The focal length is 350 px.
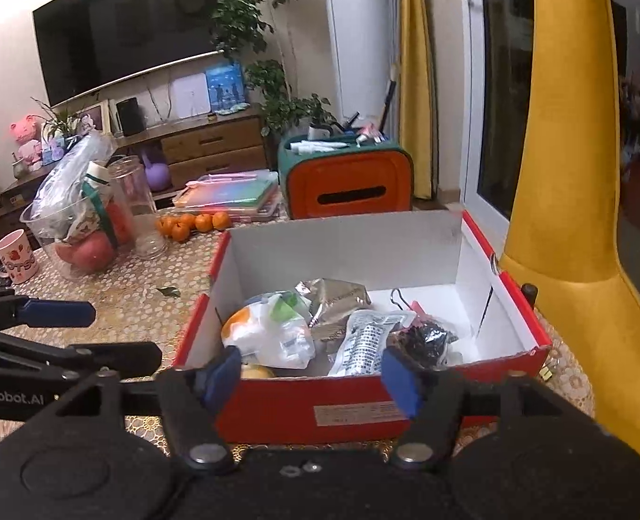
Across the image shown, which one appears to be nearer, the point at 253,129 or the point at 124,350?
the point at 124,350

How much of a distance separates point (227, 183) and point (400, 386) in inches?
24.83

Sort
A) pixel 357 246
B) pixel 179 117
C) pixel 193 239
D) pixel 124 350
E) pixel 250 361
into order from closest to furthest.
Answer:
pixel 124 350 → pixel 250 361 → pixel 357 246 → pixel 193 239 → pixel 179 117

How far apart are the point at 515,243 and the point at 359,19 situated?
4.436 ft

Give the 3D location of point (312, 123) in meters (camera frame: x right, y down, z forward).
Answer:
(-0.010, -0.212, 0.517)

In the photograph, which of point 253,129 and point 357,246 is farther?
point 253,129

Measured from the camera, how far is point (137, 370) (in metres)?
0.159

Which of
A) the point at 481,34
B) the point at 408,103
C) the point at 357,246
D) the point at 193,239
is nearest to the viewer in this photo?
the point at 357,246

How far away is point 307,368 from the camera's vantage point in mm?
339

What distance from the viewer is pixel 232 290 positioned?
1.284ft

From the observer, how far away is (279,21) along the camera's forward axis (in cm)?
148.7

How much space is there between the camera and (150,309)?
0.457 m

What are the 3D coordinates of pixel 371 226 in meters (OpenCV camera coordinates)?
(0.058, -0.037, 0.393)

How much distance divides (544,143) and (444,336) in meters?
0.293

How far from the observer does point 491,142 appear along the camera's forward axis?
4.657 feet

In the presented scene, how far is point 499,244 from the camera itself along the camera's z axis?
131.2 cm

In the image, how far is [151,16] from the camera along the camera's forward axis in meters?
1.380

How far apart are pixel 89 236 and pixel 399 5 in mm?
1427

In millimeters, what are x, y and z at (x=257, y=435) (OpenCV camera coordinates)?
(-53, 150, 270)

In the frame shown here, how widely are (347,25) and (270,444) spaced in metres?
1.645

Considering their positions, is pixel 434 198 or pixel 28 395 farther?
pixel 434 198

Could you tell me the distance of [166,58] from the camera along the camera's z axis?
5.068ft

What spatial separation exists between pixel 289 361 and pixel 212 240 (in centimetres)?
36.0
